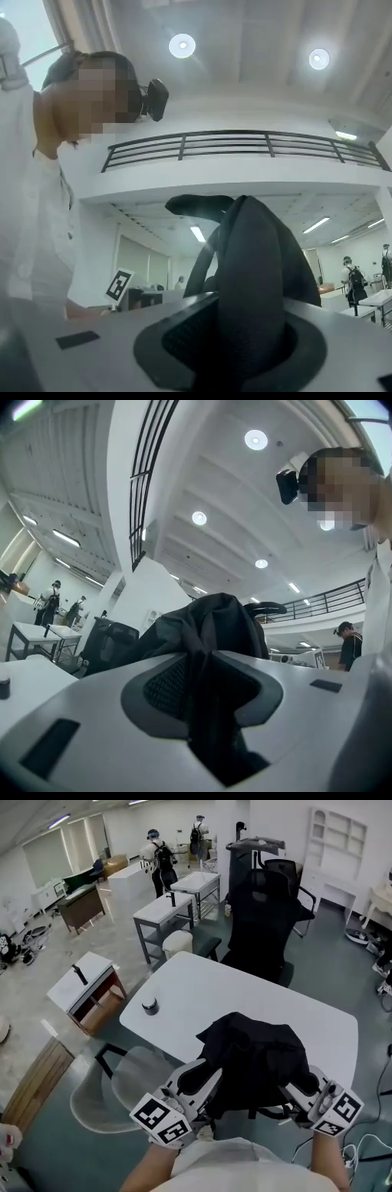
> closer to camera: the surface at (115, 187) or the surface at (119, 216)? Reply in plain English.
When the surface at (115, 187) and the surface at (119, 216) are compared by distance to the camera, the closer is the surface at (115, 187).
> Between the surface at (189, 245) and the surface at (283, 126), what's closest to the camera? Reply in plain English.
Comparing the surface at (189, 245) with the surface at (283, 126), the nearer to the camera is the surface at (283, 126).
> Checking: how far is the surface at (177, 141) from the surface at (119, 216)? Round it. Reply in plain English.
Measured point to point, the surface at (177, 141) and the surface at (119, 216) are 1.9 m apart.
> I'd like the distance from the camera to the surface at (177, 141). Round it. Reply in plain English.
From the lens, the surface at (177, 141) is about 2.6 m away.
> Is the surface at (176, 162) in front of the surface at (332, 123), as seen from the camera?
Yep.
